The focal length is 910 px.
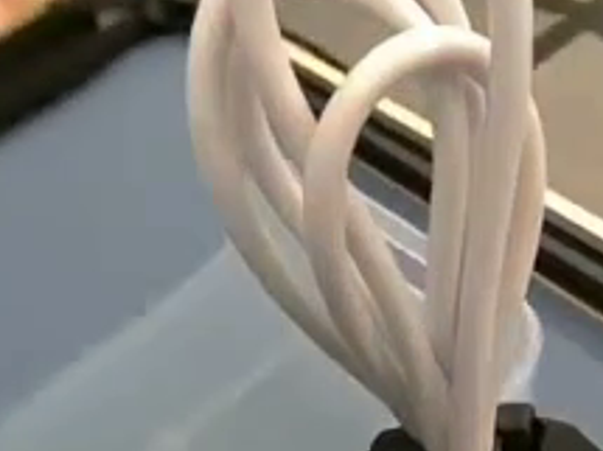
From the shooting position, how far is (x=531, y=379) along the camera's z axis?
0.34 m

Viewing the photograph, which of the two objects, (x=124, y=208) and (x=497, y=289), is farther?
(x=124, y=208)

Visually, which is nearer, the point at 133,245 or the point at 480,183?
the point at 480,183

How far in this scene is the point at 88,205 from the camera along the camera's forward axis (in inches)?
18.88

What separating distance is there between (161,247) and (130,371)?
0.366ft

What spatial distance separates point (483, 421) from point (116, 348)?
253 millimetres

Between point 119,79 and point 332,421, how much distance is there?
282 millimetres

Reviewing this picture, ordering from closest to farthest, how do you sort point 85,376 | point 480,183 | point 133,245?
point 480,183
point 85,376
point 133,245

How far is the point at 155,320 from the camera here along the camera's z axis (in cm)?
34.1

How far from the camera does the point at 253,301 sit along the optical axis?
36.7 cm

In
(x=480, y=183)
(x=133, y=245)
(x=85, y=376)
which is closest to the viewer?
(x=480, y=183)

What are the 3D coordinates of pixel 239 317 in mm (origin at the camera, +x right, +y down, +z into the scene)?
(-23, 37, 366)

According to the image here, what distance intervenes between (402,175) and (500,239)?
0.34 m

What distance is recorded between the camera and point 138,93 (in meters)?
0.54

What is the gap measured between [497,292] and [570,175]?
1588mm

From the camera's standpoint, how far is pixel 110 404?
1.111 ft

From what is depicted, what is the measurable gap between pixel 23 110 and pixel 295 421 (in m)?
0.29

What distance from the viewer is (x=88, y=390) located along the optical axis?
33.1 cm

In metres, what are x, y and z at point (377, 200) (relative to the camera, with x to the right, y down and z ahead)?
(0.036, -0.011, 0.431)

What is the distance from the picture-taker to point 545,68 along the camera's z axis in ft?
6.02

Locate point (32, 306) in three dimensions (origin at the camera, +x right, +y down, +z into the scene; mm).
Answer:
(-123, 39, 438)

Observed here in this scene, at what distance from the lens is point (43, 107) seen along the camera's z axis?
1.805ft
